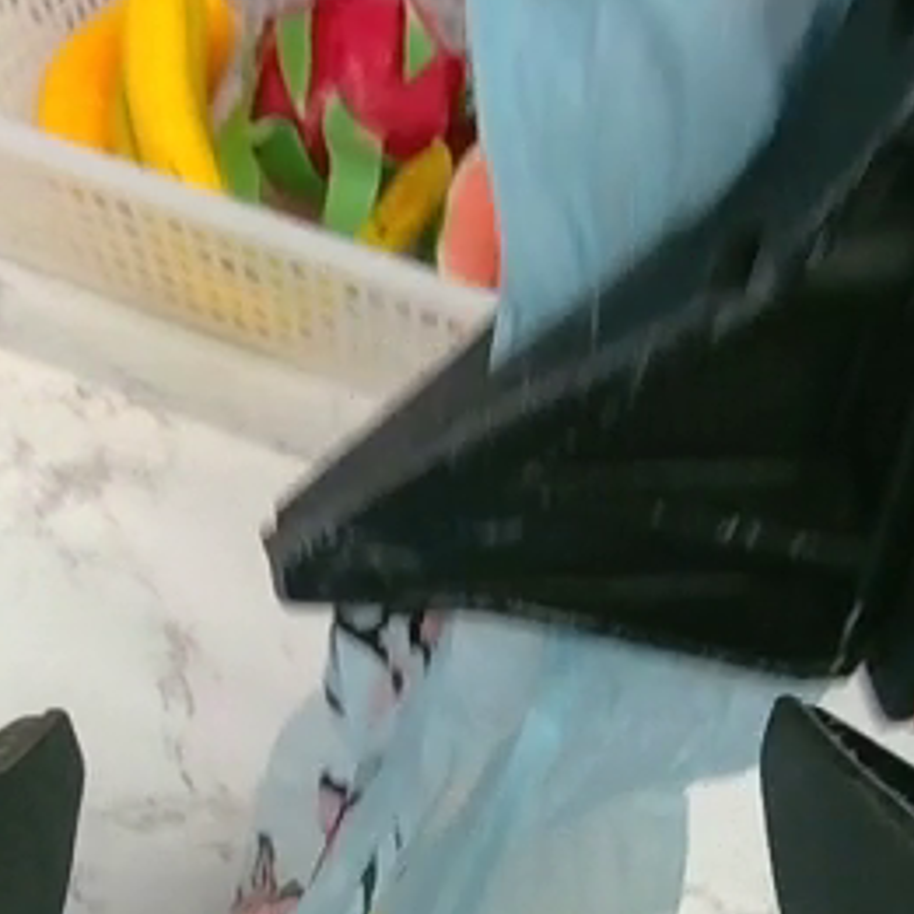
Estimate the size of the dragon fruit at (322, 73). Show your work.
Actual size ≈ 8.0 cm
Endpoints: (274, 16), (397, 164)
Size in the image = √((397 - 274)² + (164 - 16)²) = 192 px
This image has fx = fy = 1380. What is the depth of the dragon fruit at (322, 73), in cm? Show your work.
Distance = focal length × actual size / size in the image = 1380 × 8.0 / 192 = 57.5 cm
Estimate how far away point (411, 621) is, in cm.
20.4
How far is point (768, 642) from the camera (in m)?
0.183
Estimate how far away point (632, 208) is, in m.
0.152
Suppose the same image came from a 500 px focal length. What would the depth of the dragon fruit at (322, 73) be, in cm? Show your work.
Distance = focal length × actual size / size in the image = 500 × 8.0 / 192 = 20.8 cm
